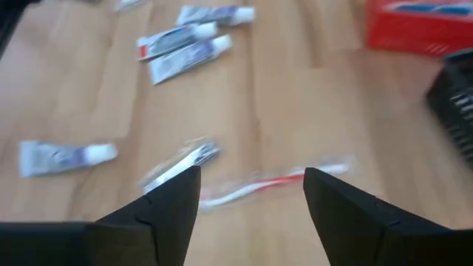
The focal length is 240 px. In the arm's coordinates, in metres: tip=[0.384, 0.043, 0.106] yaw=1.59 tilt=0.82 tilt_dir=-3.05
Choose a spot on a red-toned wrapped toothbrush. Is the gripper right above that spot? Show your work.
Red-toned wrapped toothbrush: at (273, 184)
Where the gripper would land: (256, 213)
Offset right in the picture ≈ 0.016 m
Offset up in the picture ≈ 0.026 m
Picture right, in the arm's axes = (cos(yaw), sin(yaw)) = (cos(1.59), sin(1.59)) = (-0.019, 1.000)
Picture up, in the arm's axes = (-sin(yaw), cos(yaw)) = (-1.000, -0.019)
Move = offset right * picture right + offset up * picture up = 0.016 * (-0.019, 1.000) + 0.026 * (-1.000, -0.019) = (-0.026, 0.016) m
Goal = tip + move = (0.384, 0.043) + (-0.026, 0.016) = (0.358, 0.059) m
Length of the move = sqrt((-0.026)^2 + 0.016^2) = 0.031 m
Lined up (within 0.02 m)? 0.031 >= 0.02, so no
